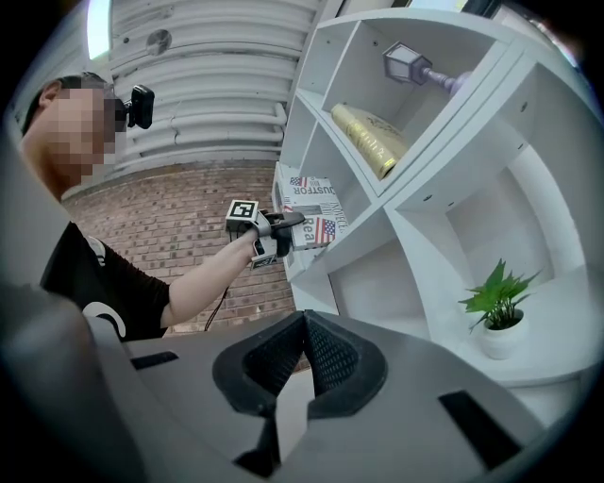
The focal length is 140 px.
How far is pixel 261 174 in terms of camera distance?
1258mm

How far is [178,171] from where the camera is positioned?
1.01m

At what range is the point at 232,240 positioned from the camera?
1.080 ft

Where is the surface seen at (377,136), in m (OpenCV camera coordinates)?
(0.122, -0.171, 0.188)

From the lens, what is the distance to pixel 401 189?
0.539 ft

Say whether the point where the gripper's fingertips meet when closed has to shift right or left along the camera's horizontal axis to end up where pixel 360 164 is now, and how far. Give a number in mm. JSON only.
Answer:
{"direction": "right", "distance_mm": 107}

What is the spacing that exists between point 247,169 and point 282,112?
637 millimetres

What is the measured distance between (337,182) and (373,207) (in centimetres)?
42.0

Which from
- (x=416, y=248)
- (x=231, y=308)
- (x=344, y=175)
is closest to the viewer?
(x=416, y=248)

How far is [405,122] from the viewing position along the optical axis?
0.997ft

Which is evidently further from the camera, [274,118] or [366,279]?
[274,118]

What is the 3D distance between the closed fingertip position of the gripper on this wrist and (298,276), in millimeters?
594

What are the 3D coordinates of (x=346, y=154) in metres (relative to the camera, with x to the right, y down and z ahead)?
(0.086, -0.172, 0.253)

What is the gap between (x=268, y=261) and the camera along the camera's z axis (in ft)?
1.00

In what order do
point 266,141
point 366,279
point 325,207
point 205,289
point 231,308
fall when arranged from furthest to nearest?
point 266,141 → point 231,308 → point 366,279 → point 325,207 → point 205,289

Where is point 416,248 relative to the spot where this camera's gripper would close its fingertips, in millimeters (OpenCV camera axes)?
(162, -42, 59)

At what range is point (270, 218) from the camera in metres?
0.33

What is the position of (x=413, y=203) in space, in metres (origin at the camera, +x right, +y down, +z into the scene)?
(0.157, -0.053, 0.170)

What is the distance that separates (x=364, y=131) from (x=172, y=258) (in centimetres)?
114.7

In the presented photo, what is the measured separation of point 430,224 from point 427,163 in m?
0.12

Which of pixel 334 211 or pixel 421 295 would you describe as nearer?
pixel 421 295

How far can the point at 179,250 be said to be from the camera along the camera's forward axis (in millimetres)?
775

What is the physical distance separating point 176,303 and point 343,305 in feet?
2.71

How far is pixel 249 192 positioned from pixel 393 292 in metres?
1.19

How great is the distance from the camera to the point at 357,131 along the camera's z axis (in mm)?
208

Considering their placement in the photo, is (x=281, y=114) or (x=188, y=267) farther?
(x=281, y=114)

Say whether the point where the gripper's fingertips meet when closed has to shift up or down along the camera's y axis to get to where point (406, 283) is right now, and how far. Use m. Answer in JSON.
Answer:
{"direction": "down", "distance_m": 0.103}
